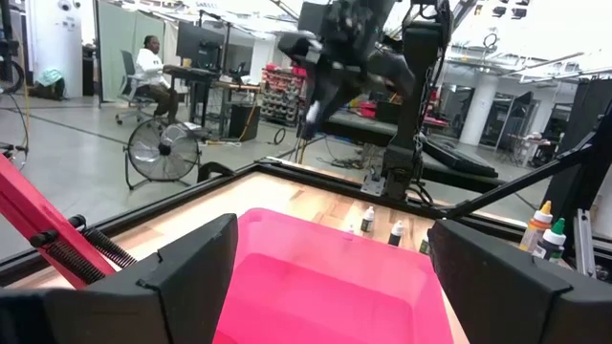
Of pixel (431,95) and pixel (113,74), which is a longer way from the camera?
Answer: pixel (113,74)
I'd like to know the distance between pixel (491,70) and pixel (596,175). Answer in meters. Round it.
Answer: 4.5
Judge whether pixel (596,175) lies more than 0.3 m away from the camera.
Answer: Yes.
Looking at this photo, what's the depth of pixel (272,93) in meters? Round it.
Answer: 4.7
